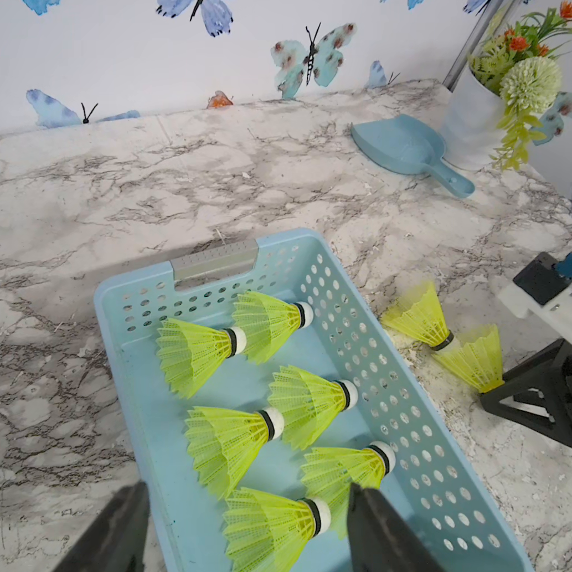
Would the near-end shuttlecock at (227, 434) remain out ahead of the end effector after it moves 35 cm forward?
No

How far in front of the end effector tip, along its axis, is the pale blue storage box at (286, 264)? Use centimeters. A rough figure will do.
28 cm along the approach axis.

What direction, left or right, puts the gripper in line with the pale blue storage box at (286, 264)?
Right, as far as I can tell.

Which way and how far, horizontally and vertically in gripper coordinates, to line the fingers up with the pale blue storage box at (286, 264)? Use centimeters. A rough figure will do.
Move the gripper 4 cm to the right and 6 cm down.

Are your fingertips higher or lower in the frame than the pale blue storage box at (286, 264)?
In the frame, the fingertips appear lower than the pale blue storage box at (286, 264).

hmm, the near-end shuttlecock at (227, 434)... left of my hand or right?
Looks like left.

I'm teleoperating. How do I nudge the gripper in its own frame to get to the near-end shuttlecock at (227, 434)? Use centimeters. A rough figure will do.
In the gripper frame, the offset from the fingertips to the near-end shuttlecock at (227, 434) is 1 cm to the left, 13 cm down and 14 cm forward.

